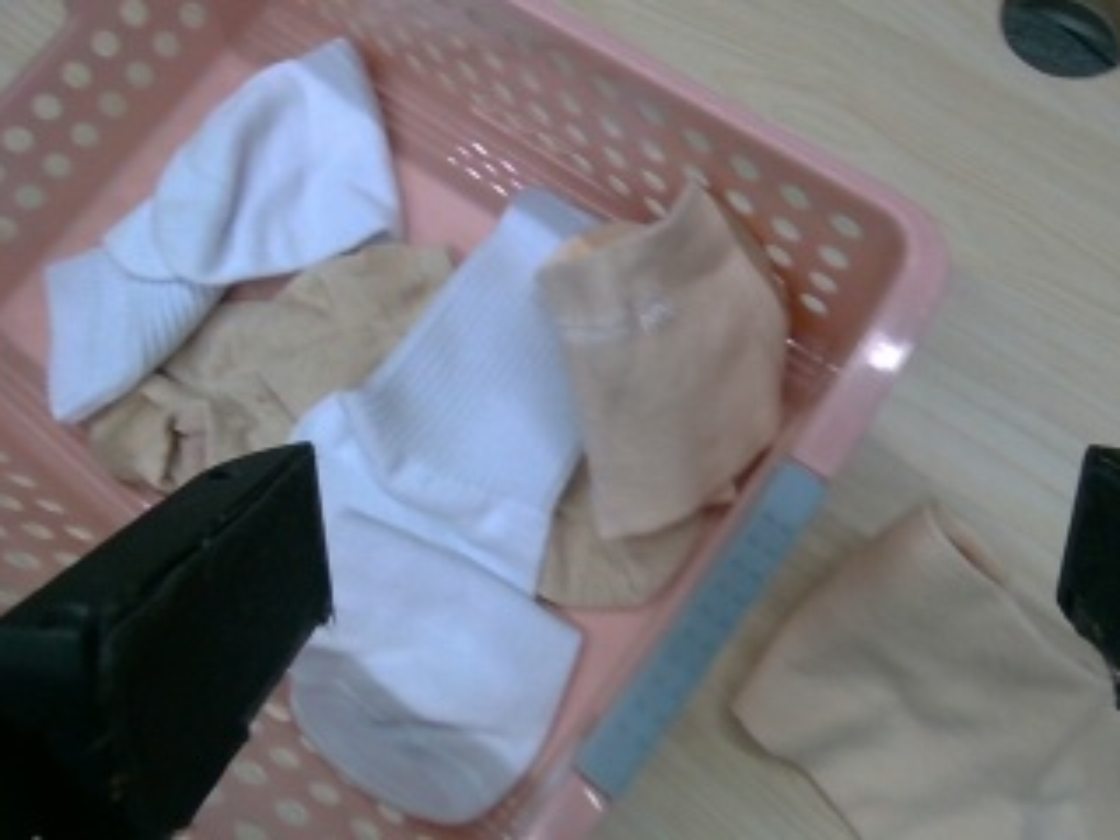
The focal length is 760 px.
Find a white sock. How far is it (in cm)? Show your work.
Position in the image: (432, 673)
Opposite edges: (299, 717), (454, 555)
Size in pixels = √((454 - 299)² + (717 - 555)²) = 224 px
Physical size ≈ 6.4 cm
Depth = focal length · physical size / size in pixels = 760 · 6.4 / 224 = 21.7 cm
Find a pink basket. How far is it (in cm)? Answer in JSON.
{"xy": [526, 106], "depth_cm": 24.4}
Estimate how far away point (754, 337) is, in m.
0.217
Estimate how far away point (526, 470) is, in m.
0.236
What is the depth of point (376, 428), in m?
0.227
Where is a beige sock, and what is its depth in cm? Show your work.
Position in the image: (288, 348)
Opposite edges: (122, 478), (411, 245)
Size in pixels = √((411 - 122)² + (478 - 245)²) = 371 px
Physical size ≈ 12.6 cm
Depth = focal length · physical size / size in pixels = 760 · 12.6 / 371 = 25.8 cm
